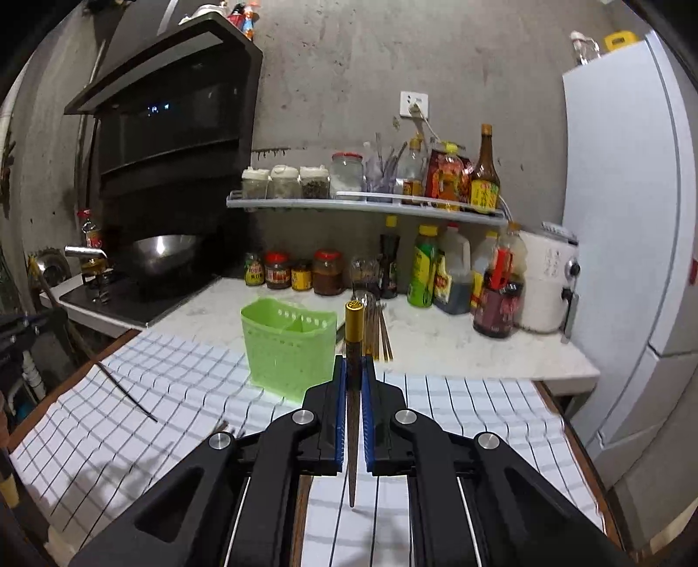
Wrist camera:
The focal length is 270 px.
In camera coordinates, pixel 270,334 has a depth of thirty-six centimetres.
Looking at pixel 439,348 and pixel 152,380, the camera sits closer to pixel 152,380.
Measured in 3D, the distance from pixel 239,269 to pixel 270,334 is sixty-two centimetres.
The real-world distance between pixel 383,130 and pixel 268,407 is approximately seventy-seven centimetres.
